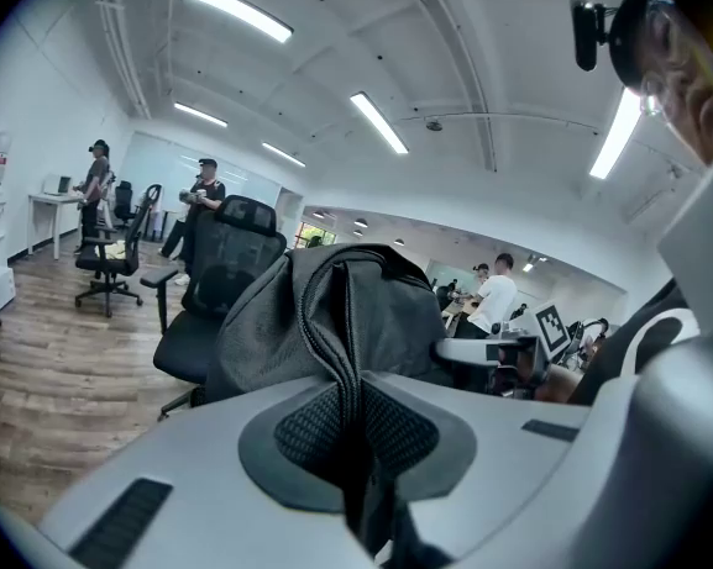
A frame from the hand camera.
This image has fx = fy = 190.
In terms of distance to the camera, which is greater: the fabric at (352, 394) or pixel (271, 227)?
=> Looks like pixel (271, 227).
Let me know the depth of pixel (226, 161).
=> Looks like 3.81 metres.
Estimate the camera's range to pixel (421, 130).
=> Approximately 2.64 metres.
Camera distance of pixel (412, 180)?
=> About 3.54 metres from the camera.
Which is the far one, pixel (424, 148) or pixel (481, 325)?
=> Pixel (424, 148) is deeper.
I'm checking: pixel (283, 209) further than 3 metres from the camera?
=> Yes.
